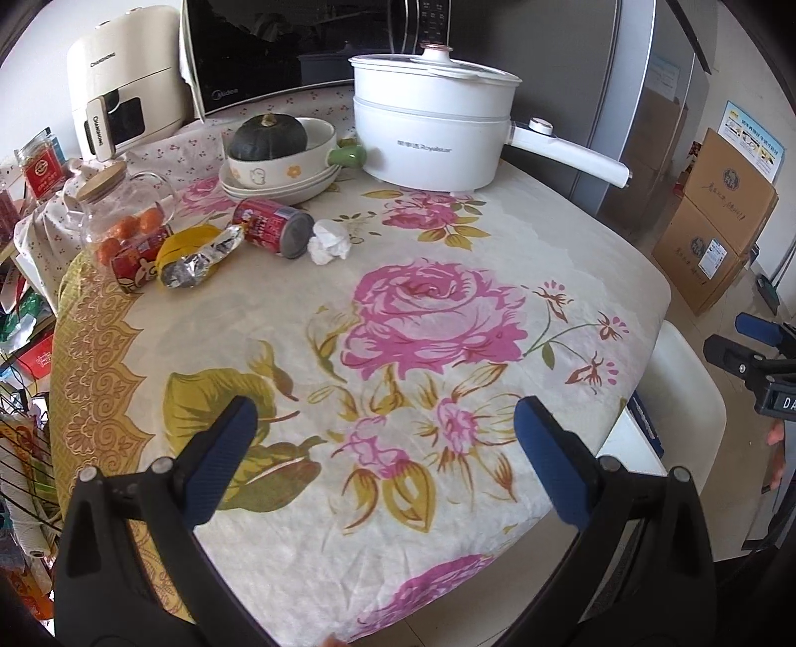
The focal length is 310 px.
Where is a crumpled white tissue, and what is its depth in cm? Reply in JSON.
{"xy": [329, 242], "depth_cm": 27.2}
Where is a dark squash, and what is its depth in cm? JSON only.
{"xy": [268, 136], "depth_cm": 30.2}
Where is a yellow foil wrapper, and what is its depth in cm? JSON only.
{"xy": [198, 254], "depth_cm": 26.4}
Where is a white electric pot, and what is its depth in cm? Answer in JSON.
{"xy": [433, 130], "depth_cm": 30.3}
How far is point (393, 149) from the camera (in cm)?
33.7
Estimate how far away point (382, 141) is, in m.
0.337
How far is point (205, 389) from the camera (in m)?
0.213
